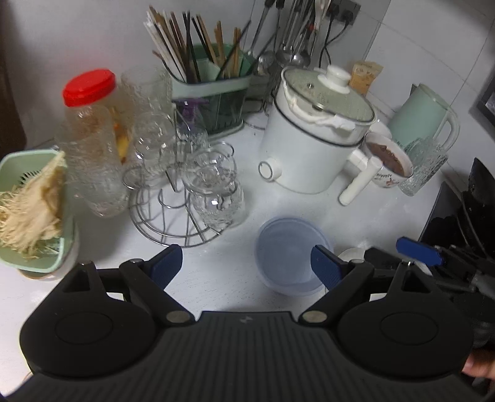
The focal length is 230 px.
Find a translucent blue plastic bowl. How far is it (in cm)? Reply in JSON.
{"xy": [289, 256], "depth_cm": 34.1}
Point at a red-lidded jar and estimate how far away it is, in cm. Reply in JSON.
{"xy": [90, 88], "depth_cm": 24.9}
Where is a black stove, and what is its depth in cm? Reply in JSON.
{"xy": [437, 222], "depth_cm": 46.0}
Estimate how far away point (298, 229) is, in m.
0.340
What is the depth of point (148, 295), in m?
0.069
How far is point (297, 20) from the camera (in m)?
0.356
